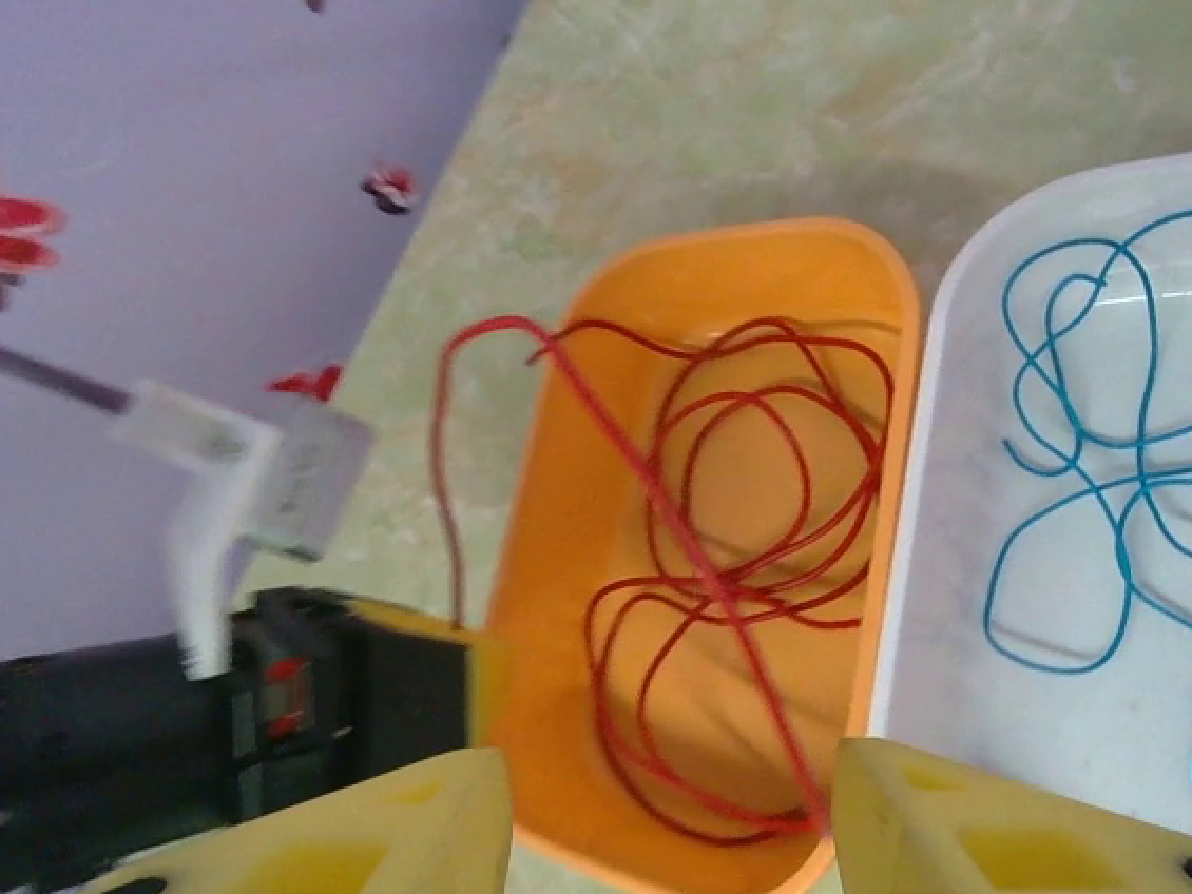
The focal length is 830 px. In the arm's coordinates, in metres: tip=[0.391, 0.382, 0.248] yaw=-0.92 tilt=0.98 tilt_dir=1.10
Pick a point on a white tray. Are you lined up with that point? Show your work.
White tray: pixel (1106, 739)
Spot straight below the gripper: (1048, 796)
Offset right in the picture ~ 0.020 m
Offset up in the picture ~ 0.016 m
Picture right, in the arm's axes = (cos(yaw), sin(yaw)) = (cos(-0.92), sin(-0.92)) = (0.606, -0.796)
Picture up, in the arm's axes = (-sin(yaw), cos(yaw)) = (0.796, 0.606)
Move = offset right * picture right + offset up * picture up = 0.020 * (0.606, -0.796) + 0.016 * (0.796, 0.606) = (0.025, -0.006) m
Goal = tip + move = (0.391, 0.382) + (0.025, -0.006) = (0.416, 0.376) m
Length of the move = sqrt(0.025**2 + (-0.006)**2) = 0.026 m
Lined up (within 0.02 m)? 0.026 >= 0.02, so no
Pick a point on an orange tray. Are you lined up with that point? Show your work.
Orange tray: pixel (825, 275)
Spot straight below the gripper: (1048, 796)
Offset right in the picture ~ -0.038 m
Offset up in the picture ~ 0.192 m
Picture right, in the arm's axes = (cos(yaw), sin(yaw)) = (cos(-0.92), sin(-0.92)) = (0.606, -0.796)
Picture up, in the arm's axes = (-sin(yaw), cos(yaw)) = (0.796, 0.606)
Move = offset right * picture right + offset up * picture up = -0.038 * (0.606, -0.796) + 0.192 * (0.796, 0.606) = (0.130, 0.147) m
Goal = tip + move = (0.391, 0.382) + (0.130, 0.147) = (0.521, 0.529) m
Length of the move = sqrt(0.130**2 + 0.147**2) = 0.196 m
Lined up (within 0.02 m)? 0.196 >= 0.02, so no
